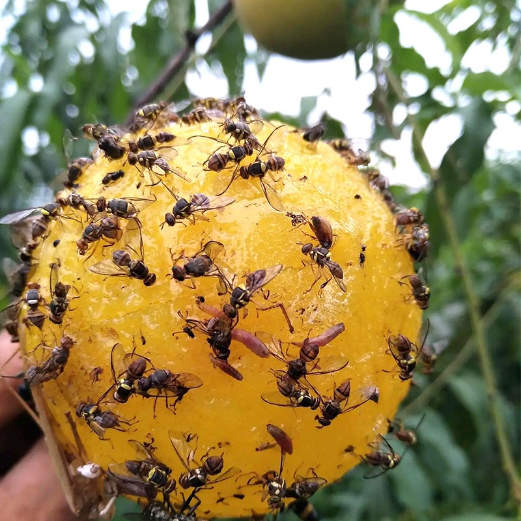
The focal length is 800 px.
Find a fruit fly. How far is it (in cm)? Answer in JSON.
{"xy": [303, 359], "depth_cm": 11.5}
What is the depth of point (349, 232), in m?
0.122
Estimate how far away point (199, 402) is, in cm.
11.7
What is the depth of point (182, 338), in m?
0.116
